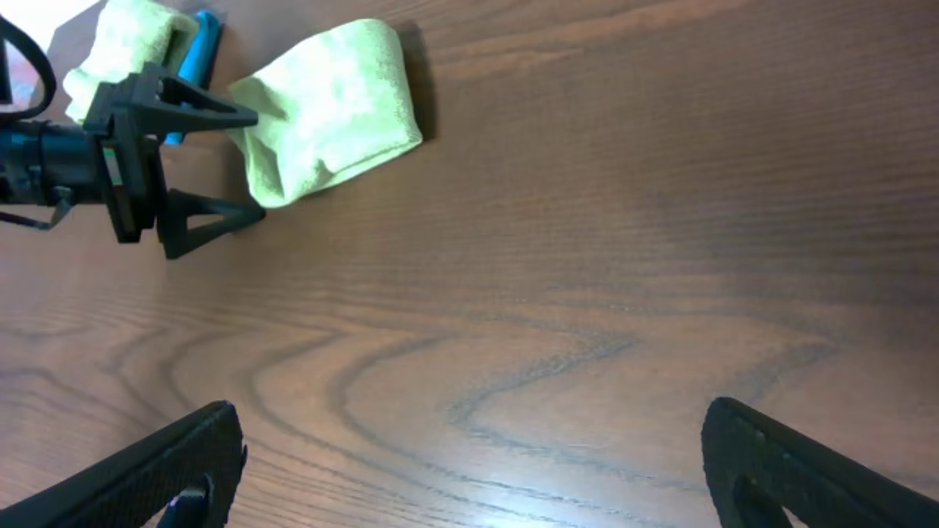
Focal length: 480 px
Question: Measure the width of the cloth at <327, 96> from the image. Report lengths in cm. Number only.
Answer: 10.5

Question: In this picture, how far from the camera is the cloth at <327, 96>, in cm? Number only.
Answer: 34.4

